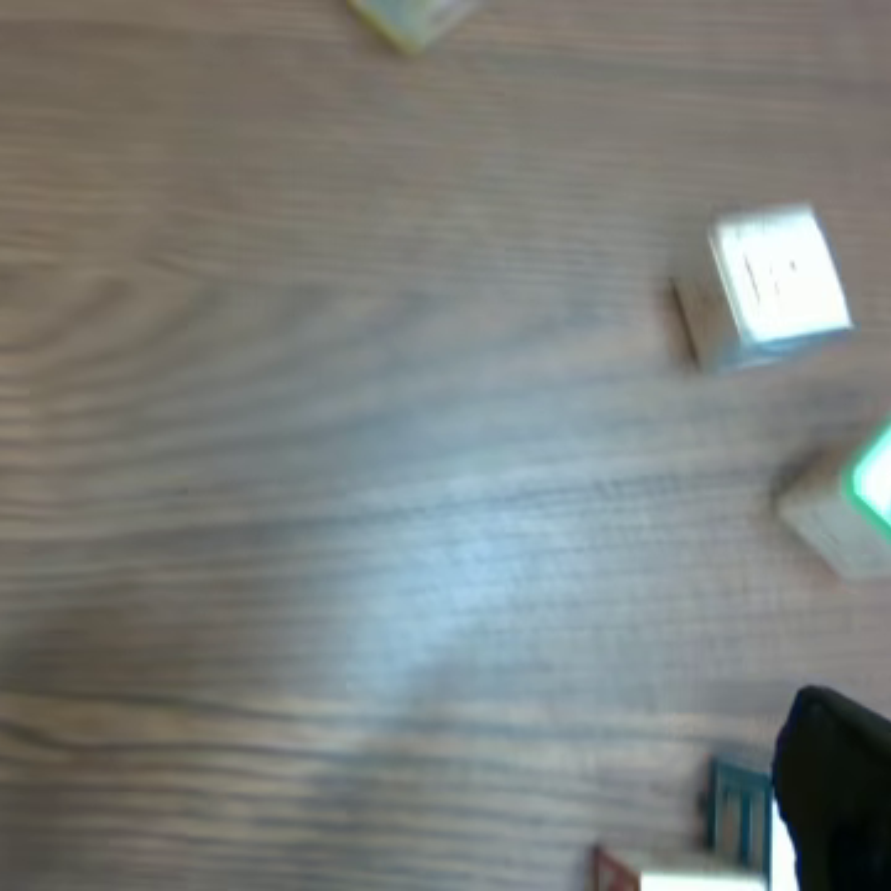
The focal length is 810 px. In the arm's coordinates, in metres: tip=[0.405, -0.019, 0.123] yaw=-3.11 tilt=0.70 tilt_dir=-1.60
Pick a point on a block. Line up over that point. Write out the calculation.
Block: pixel (882, 503)
Going straight down, the gripper lands at: (320, 683)
Error right in the image: about 0.145 m
Error up in the image: about 0.046 m
Image right, in the arm's axes = (cos(yaw), sin(yaw)) = (cos(-3.11), sin(-3.11)) = (-1.000, -0.032)
Image up, in the arm's axes = (-sin(yaw), cos(yaw)) = (0.032, -1.000)
Move = error right * image right + error up * image up = 0.145 * (-1.000, -0.032) + 0.046 * (0.032, -1.000) = (-0.144, -0.051) m
Target = tip + move = (0.405, -0.019) + (-0.144, -0.051) = (0.261, -0.070) m
Distance to move = sqrt((-0.144)^2 + (-0.051)^2) = 0.153 m
Lined up already (within 0.02 m)? 0.153 >= 0.02, so no
